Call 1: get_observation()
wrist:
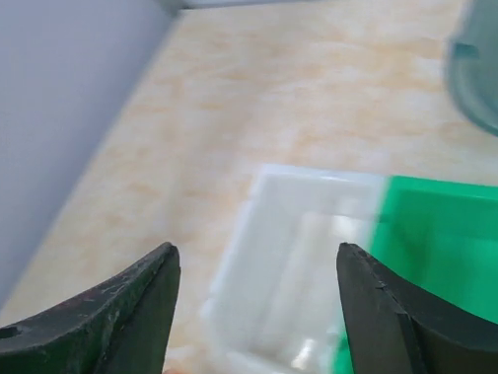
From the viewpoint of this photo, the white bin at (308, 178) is 35 centimeters away.
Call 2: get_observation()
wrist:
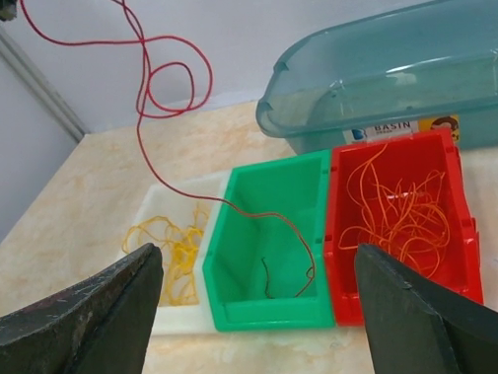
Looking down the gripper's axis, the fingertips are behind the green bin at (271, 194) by 24 centimeters.
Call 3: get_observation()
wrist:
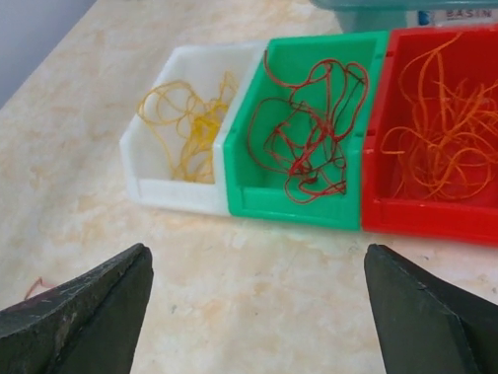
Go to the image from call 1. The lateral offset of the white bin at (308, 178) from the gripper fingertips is 3 centimeters right.
